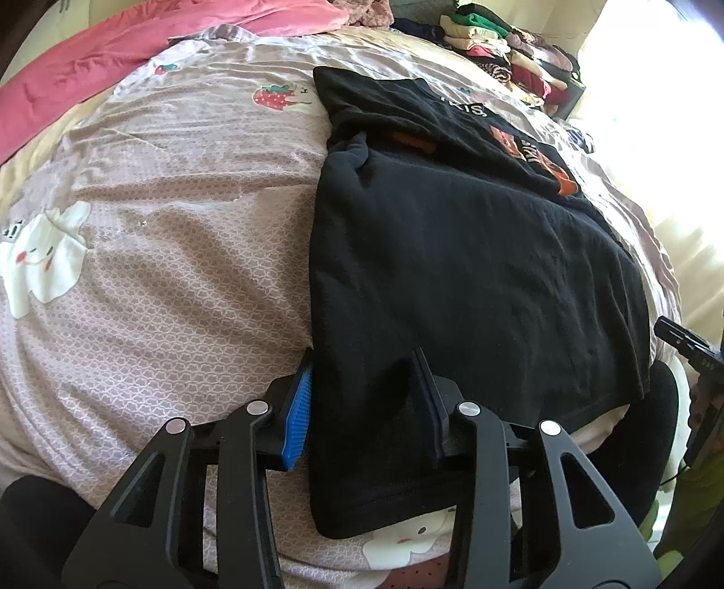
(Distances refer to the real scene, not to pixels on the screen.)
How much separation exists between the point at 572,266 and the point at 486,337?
0.137 meters

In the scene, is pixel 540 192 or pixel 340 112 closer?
pixel 340 112

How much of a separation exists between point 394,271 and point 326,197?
46 mm

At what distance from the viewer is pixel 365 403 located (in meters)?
0.102

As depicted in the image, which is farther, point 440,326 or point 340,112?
point 340,112

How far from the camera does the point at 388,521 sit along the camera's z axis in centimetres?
8.4

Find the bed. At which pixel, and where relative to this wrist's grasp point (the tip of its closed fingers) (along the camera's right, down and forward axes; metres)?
(180, 226), offset (-0.095, -0.068, -0.009)

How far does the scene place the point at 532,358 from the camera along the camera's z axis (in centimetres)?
13.8

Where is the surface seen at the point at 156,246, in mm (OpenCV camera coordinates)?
(-105, -22, 114)

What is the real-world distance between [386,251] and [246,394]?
0.285 ft

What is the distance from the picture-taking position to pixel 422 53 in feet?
2.558

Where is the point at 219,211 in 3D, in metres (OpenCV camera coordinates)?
(-0.077, -0.042, 0.134)

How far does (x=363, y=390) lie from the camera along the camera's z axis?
4.06 inches

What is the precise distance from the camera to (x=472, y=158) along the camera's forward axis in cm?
22.3

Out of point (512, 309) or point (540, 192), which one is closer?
point (512, 309)

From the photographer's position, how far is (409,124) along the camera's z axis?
0.669 feet

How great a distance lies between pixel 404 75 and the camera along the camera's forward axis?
0.369 meters

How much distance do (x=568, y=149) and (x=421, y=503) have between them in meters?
0.717
